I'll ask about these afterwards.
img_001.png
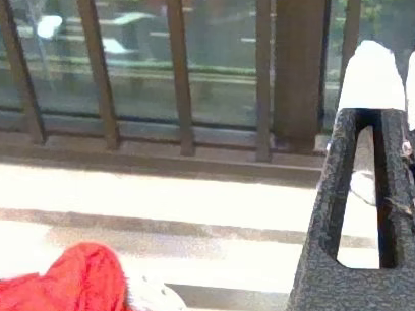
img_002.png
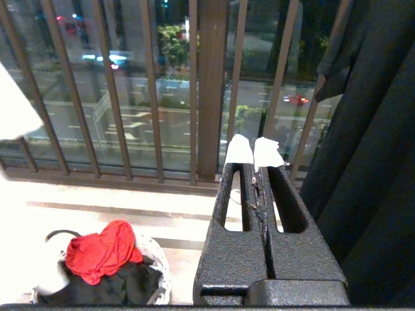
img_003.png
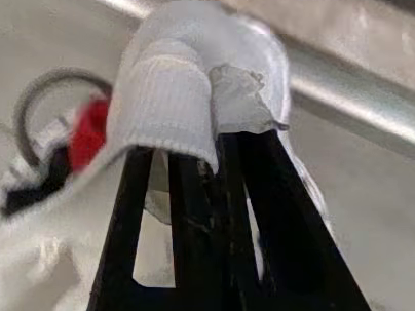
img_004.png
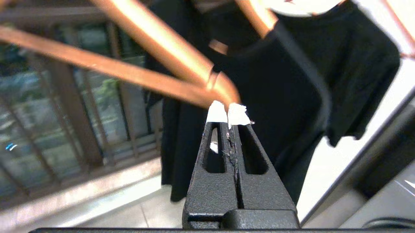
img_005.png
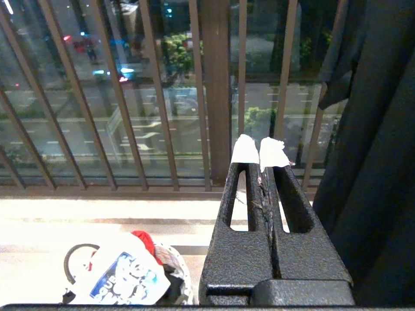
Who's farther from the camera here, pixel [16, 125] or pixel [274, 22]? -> pixel [16, 125]
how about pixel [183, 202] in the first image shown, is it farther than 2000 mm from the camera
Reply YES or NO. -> NO.
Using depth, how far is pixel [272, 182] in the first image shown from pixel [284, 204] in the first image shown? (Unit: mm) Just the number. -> 50
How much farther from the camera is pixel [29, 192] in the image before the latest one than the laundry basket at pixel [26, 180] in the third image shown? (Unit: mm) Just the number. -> 251
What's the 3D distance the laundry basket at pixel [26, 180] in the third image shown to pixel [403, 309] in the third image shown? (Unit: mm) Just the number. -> 628
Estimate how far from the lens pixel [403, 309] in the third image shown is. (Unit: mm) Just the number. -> 1058
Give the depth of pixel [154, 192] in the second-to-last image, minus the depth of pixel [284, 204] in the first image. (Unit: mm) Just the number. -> 179
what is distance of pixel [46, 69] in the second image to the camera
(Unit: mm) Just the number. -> 951
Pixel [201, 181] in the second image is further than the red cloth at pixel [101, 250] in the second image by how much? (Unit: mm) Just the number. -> 305
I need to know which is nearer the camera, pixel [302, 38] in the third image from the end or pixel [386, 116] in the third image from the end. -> pixel [302, 38] in the third image from the end
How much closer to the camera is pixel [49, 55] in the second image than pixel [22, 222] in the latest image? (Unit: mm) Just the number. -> 444
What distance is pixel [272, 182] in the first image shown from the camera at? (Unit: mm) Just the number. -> 1168
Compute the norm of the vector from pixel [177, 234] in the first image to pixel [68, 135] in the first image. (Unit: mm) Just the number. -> 266
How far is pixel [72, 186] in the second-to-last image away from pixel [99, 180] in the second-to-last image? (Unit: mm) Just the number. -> 132
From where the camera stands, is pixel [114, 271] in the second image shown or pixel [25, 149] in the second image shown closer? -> pixel [114, 271] in the second image shown
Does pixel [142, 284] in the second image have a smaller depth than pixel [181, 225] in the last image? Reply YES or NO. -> YES.
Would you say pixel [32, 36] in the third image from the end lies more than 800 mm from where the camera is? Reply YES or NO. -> YES.
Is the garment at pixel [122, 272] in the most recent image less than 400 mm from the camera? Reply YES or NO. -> NO.
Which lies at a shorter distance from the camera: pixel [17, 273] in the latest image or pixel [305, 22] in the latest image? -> pixel [305, 22] in the latest image
